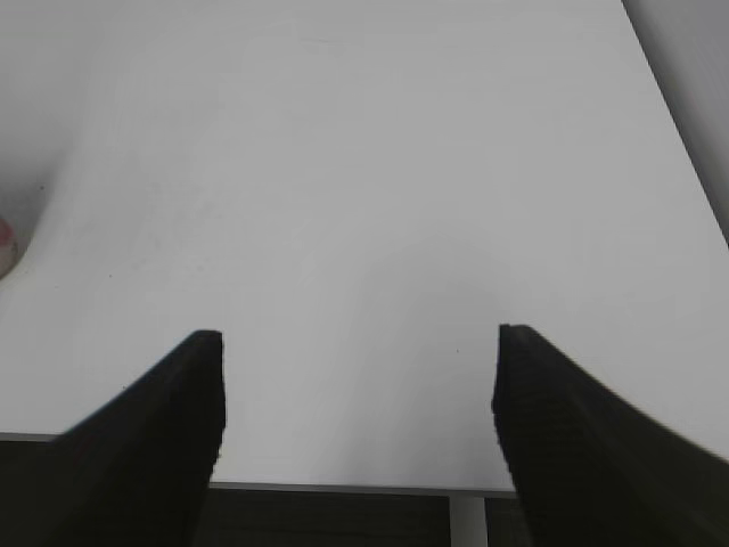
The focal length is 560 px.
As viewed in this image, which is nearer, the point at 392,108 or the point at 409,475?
the point at 409,475

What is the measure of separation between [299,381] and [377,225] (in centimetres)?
14.0

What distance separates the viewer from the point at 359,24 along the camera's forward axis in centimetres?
59.3

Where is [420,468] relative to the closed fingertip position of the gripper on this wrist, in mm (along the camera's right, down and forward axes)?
(33, 104, 216)

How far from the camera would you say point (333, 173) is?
47.2 centimetres

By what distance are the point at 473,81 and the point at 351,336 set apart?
29.2 cm

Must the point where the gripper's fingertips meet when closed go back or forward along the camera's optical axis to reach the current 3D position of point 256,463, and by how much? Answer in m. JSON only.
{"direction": "forward", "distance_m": 0.219}

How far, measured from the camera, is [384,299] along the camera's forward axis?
0.404 m

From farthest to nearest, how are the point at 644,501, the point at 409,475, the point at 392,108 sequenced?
the point at 392,108 → the point at 409,475 → the point at 644,501

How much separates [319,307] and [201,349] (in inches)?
11.68

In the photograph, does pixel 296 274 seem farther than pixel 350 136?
No

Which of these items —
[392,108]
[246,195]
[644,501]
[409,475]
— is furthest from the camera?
[392,108]

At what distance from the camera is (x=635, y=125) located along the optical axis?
50.2cm

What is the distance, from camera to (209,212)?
1.474 ft

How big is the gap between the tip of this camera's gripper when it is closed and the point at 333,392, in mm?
253

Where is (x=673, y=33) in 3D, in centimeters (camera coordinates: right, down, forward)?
(31.6, -22.6, 58.1)

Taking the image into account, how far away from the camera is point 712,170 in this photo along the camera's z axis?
49.0 centimetres

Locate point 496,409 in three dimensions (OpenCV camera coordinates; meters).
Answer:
(0.027, 0.033, 0.119)

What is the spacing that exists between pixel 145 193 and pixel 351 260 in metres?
0.183

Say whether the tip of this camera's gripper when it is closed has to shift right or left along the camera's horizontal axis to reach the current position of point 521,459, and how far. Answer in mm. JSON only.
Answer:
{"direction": "right", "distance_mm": 30}

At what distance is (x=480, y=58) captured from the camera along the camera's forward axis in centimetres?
55.8

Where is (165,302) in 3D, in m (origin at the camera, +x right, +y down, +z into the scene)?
(-0.145, 0.036, 0.403)

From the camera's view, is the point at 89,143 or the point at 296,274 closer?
the point at 296,274

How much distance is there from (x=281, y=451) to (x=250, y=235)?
16.9cm

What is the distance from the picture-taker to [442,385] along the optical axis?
36.6cm

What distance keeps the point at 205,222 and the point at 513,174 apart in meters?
0.256

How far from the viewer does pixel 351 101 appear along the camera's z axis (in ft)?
1.719
